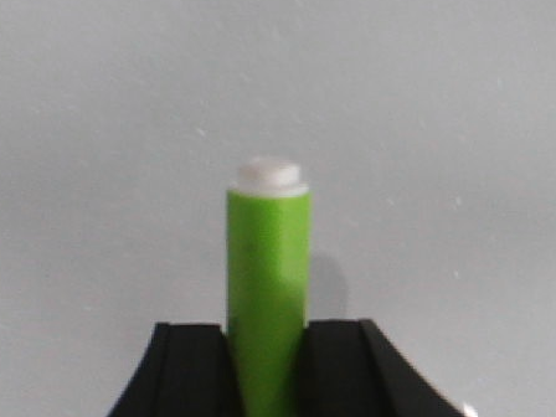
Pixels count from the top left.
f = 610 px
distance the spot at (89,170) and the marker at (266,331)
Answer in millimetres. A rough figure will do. 70
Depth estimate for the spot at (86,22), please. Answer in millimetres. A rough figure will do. 146
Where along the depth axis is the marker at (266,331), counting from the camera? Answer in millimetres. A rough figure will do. 105
